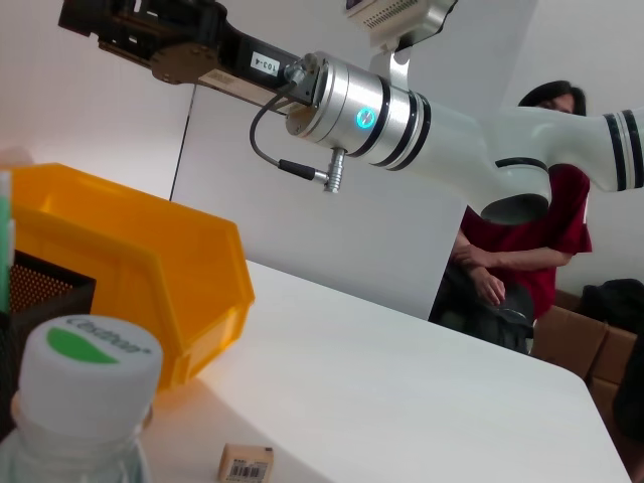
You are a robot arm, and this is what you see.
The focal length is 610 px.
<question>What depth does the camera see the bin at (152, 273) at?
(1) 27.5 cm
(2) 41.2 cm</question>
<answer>2</answer>
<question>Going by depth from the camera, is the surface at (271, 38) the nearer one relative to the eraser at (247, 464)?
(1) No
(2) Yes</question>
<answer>1</answer>
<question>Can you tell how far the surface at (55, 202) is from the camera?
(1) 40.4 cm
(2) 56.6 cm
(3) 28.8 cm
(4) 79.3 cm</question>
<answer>2</answer>
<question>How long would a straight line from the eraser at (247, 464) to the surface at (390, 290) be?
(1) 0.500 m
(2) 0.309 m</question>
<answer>1</answer>
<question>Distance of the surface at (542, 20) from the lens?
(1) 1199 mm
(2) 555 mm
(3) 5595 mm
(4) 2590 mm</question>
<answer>4</answer>
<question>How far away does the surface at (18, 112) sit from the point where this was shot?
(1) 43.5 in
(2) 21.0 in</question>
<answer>2</answer>
